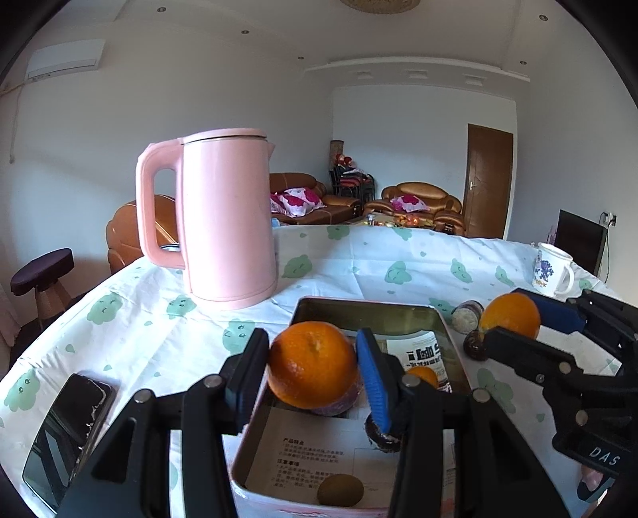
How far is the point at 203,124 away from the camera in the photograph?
211.2 centimetres

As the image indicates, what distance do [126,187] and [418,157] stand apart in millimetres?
4280

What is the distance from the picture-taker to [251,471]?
119mm

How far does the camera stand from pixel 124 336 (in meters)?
0.229

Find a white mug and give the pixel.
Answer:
(552,271)

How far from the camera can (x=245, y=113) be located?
100.05 inches

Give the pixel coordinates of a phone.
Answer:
(66,434)

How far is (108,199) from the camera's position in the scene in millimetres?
1510

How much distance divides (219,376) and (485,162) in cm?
466.2

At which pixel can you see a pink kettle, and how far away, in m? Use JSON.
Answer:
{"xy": [227, 219], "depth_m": 0.273}

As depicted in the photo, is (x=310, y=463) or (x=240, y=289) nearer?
(x=310, y=463)

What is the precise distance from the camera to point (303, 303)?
253mm

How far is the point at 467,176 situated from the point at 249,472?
15.026ft

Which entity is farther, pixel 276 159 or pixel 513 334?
pixel 276 159

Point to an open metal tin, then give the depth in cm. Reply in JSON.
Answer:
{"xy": [367, 309], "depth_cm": 25.0}

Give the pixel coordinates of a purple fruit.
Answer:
[336,407]

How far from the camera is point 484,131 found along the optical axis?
113.07 inches

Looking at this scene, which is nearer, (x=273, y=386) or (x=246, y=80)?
(x=273, y=386)

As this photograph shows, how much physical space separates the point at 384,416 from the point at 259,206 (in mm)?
281

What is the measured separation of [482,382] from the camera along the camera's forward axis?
183mm

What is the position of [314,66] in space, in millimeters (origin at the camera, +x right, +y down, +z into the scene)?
(44, -3437, 2979)

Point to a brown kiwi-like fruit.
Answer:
(340,490)

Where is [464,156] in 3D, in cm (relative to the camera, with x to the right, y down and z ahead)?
(261.2, -199.1, 324.2)
